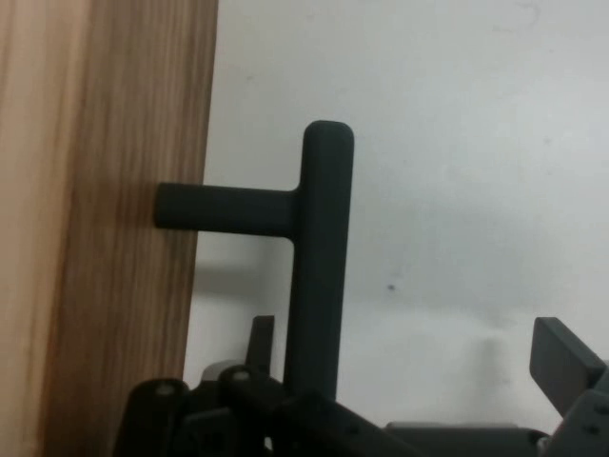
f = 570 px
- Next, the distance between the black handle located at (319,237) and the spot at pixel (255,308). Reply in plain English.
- A string stretched from the black handle located at (319,237) to the spot at pixel (255,308) would measure 9.6 centimetres.
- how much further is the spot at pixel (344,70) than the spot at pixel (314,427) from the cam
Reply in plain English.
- Measured from the camera, the spot at pixel (344,70) sits behind the spot at pixel (314,427) by 13.7 centimetres.
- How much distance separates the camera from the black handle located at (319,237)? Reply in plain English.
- Measured from the camera, the black handle located at (319,237) is 14.2 centimetres away.
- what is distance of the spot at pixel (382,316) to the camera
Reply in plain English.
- Along the camera's viewing axis, the spot at pixel (382,316) is 22.8 centimetres out.
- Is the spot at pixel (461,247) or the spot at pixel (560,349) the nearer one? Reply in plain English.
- For the spot at pixel (461,247) versus the spot at pixel (560,349), closer to the camera is the spot at pixel (560,349).
